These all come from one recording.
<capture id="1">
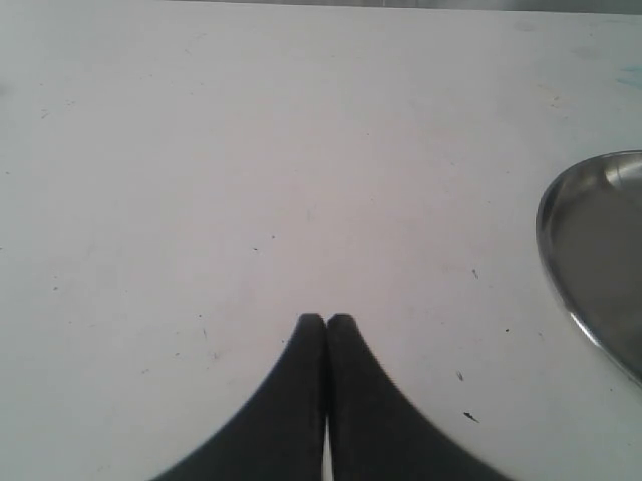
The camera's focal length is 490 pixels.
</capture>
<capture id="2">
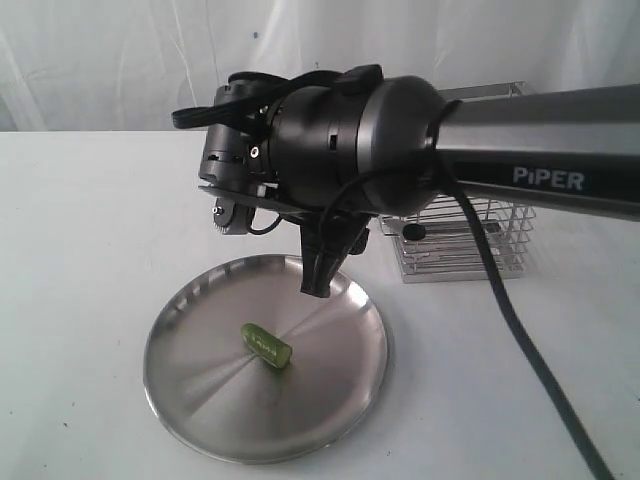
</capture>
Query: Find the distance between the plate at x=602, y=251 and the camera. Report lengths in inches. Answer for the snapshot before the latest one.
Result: About 12.8 in.
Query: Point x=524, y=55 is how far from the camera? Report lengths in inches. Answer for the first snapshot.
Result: About 22.3 in.
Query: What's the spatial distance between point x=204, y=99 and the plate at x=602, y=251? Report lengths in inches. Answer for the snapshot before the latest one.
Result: About 13.8 in.
